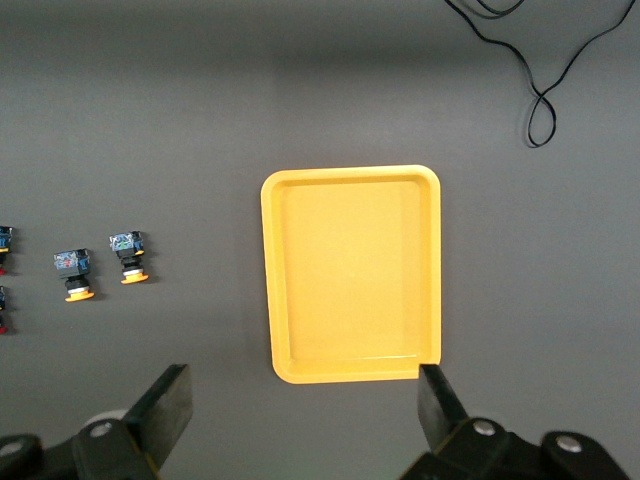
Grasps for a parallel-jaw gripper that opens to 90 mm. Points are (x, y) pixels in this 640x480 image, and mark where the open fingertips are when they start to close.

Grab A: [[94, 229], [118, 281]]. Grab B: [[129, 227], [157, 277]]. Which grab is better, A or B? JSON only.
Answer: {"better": "B", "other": "misses"}

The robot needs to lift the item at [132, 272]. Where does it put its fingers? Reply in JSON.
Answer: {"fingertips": [[116, 233], [144, 283]]}

